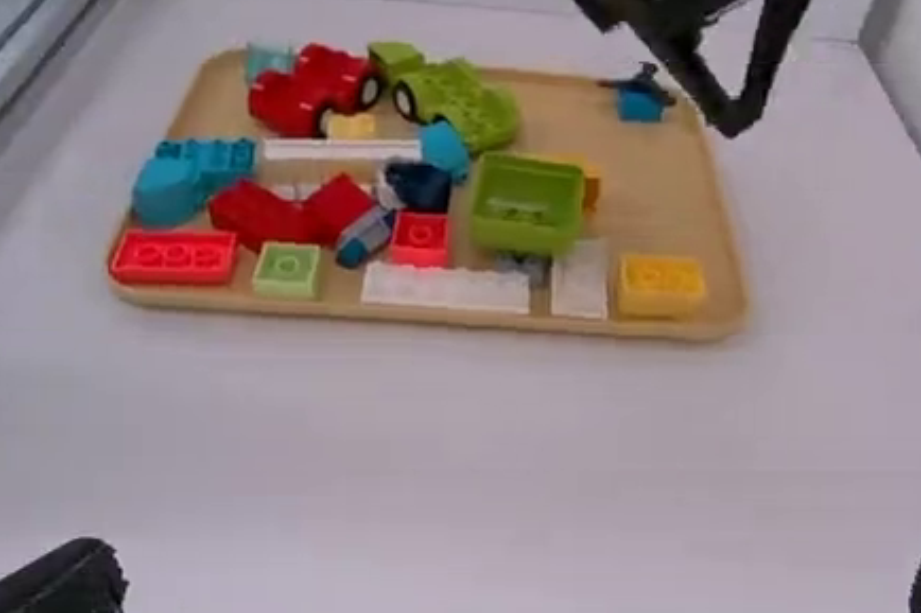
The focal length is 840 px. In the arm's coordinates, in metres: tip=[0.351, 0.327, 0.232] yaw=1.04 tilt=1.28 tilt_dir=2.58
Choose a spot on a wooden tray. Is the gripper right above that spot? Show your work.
Wooden tray: pixel (476, 314)
Spot straight below the gripper: below the picture
Error right in the picture ≈ 0.001 m
Error up in the picture ≈ 0.287 m
Picture right, in the arm's axes = (cos(yaw), sin(yaw)) = (cos(1.04), sin(1.04)) = (0.506, 0.862)
Picture up, in the arm's axes = (-sin(yaw), cos(yaw)) = (-0.862, 0.506)
Move = error right * picture right + error up * picture up = 0.001 * (0.506, 0.862) + 0.287 * (-0.862, 0.506) = (-0.247, 0.146) m
New position = tip + move = (0.351, 0.327) + (-0.247, 0.146) = (0.104, 0.473) m
Distance to move = sqrt((-0.247)^2 + 0.146^2) = 0.287 m
Lined up (within 0.02 m)? 0.287 >= 0.02, so no
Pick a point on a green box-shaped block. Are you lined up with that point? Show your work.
Green box-shaped block: pixel (527, 204)
Spot straight below the gripper: below the picture
Error right in the picture ≈ 0.028 m
Error up in the picture ≈ 0.369 m
Picture right, in the arm's axes = (cos(yaw), sin(yaw)) = (cos(1.04), sin(1.04)) = (0.506, 0.862)
Picture up, in the arm's axes = (-sin(yaw), cos(yaw)) = (-0.862, 0.506)
Move = error right * picture right + error up * picture up = 0.028 * (0.506, 0.862) + 0.369 * (-0.862, 0.506) = (-0.304, 0.211) m
New position = tip + move = (0.351, 0.327) + (-0.304, 0.211) = (0.047, 0.538) m
Distance to move = sqrt((-0.304)^2 + 0.211^2) = 0.370 m
Lined up (within 0.02 m)? 0.370 >= 0.02, so no
